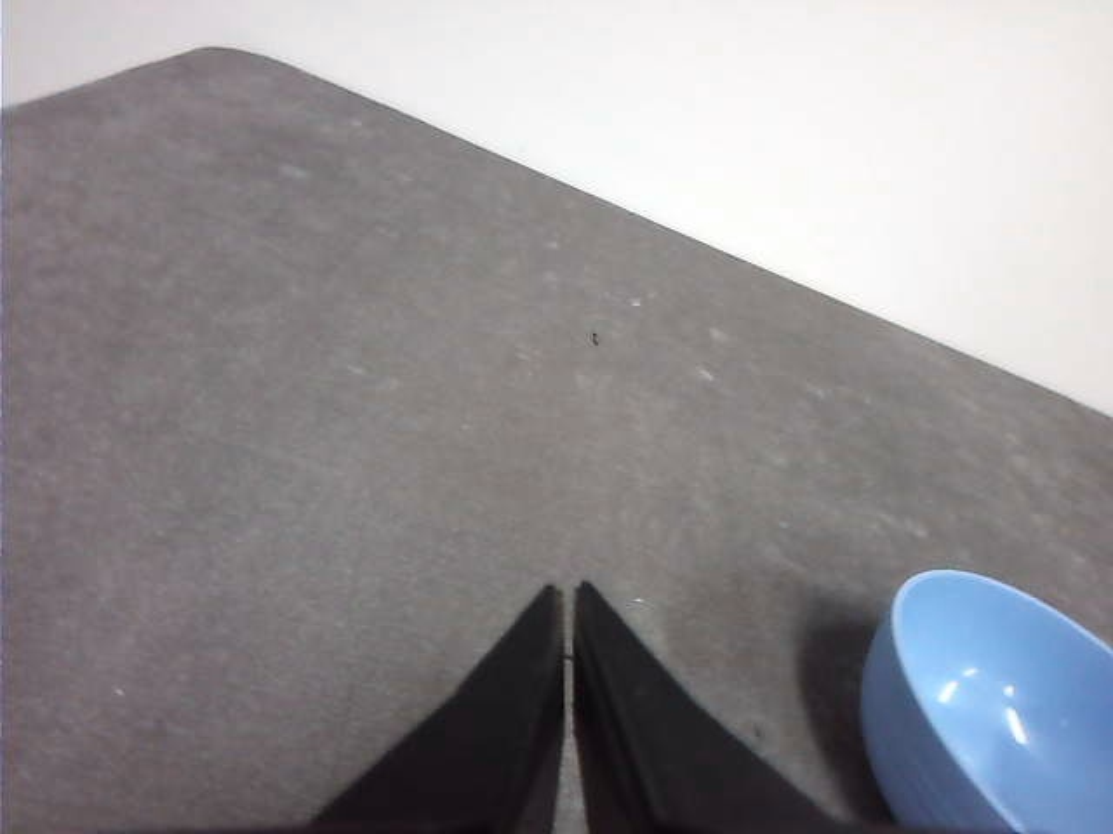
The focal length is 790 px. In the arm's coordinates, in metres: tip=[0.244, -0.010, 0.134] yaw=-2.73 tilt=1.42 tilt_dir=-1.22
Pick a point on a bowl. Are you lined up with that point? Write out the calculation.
Bowl: pixel (990, 704)
Going straight down, the gripper lands: below the picture
Gap right in the picture ≈ 0.217 m
Gap up in the picture ≈ 0.124 m
Picture right, in the arm's axes = (cos(yaw), sin(yaw)) = (cos(-2.73), sin(-2.73)) = (-0.916, -0.400)
Picture up, in the arm's axes = (-sin(yaw), cos(yaw)) = (0.400, -0.916)
Move = gap right * picture right + gap up * picture up = 0.217 * (-0.916, -0.400) + 0.124 * (0.400, -0.916) = (-0.149, -0.200) m
Target = tip + move = (0.244, -0.010) + (-0.149, -0.200) = (0.095, -0.210) m
Length of the move = sqrt((-0.149)^2 + (-0.200)^2) = 0.249 m
Lined up (within 0.02 m)? 0.249 >= 0.02, so no
